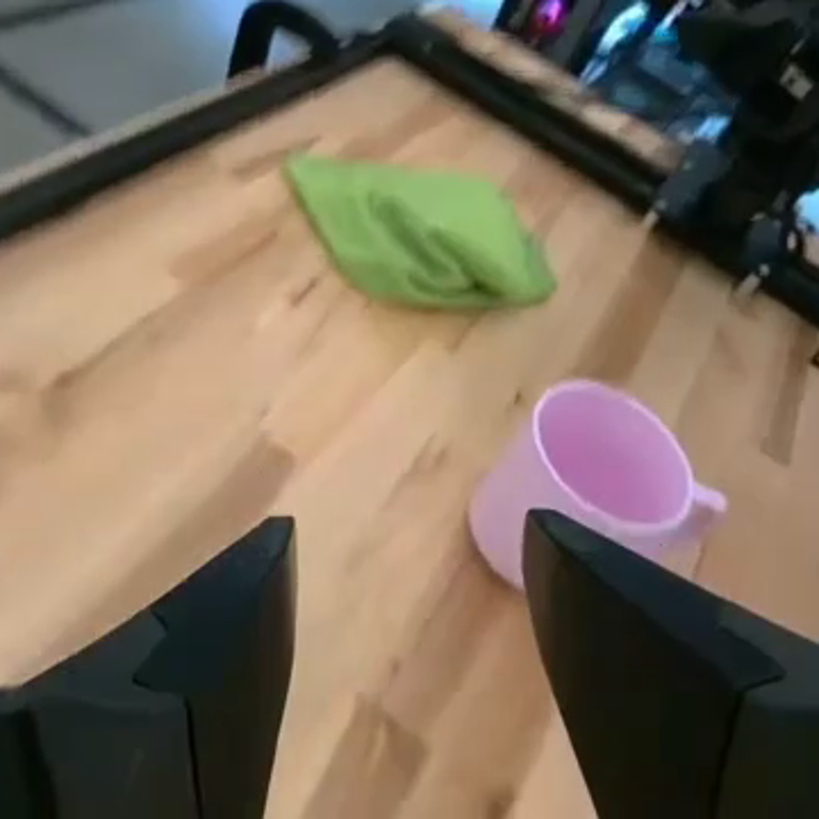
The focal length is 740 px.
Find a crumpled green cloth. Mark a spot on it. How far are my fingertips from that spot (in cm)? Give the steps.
Where the fingertips would meet: pixel (408, 545), depth ≈ 11.0 cm
Crumpled green cloth: pixel (422, 228), depth ≈ 48.8 cm
Forward = object depth − fingertip depth = 48.8 − 11.0 = 37.8 cm
Right of the fingertips ≈ 4.4 cm
Down from the fingertips ≈ -14.4 cm
Straight-line distance = √(forward² + right² + down²) = √(37.8² + 4.4² + (-14.4)²) = 40.7 cm
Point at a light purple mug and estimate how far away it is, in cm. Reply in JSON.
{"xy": [606, 483], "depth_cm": 39.3}
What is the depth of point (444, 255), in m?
0.49
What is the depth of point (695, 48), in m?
0.47
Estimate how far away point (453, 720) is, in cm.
34.7
